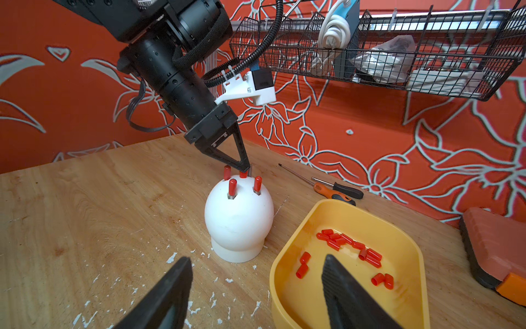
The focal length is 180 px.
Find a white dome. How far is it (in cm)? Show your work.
Pixel: (239, 222)
Edges: (224, 259), (250, 177)
Size in the image = sqrt((250 - 224)**2 + (259 - 177)**2) = 86 px
True size ~ 13.6 cm
Depth = focal length * true size / size in the image = 180 * 13.6 / 86 = 28.5 cm
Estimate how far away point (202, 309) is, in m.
0.248
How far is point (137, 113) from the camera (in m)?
0.682
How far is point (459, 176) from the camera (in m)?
0.431
